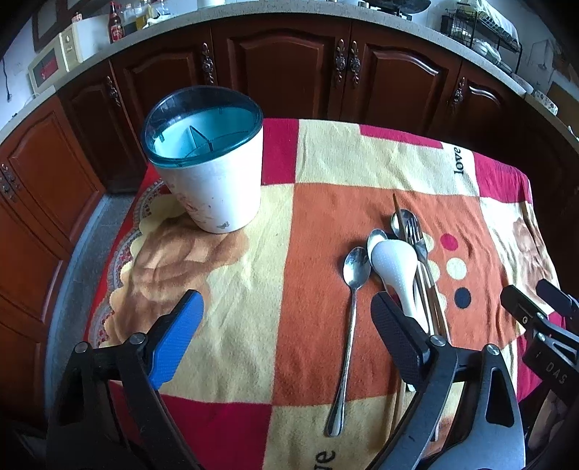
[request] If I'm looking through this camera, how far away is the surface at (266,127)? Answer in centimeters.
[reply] Around 30.2 cm.
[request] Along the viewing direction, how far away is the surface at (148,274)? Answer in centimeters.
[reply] Roughly 22.2 cm from the viewpoint.
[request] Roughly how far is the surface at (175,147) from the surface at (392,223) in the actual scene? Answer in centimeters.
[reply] My estimate is 27.2 cm.
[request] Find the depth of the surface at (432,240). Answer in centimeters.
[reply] I'd say 25.0 cm.
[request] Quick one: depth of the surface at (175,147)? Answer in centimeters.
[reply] Its depth is about 21.3 cm.
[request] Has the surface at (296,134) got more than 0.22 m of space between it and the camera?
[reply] yes
